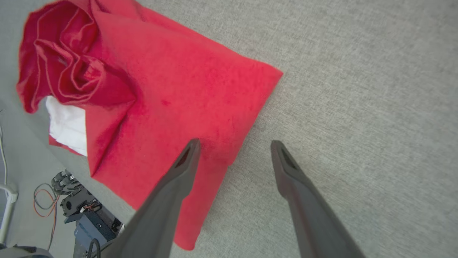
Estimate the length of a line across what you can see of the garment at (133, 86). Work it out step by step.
Real size ≈ 15.4 cm
Endpoints: (90, 172), (168, 19)
Size in pixels = √((168 - 90)² + (172 - 19)²) = 172 px
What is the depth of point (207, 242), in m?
0.160
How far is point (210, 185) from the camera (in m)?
0.138
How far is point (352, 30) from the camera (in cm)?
11.9
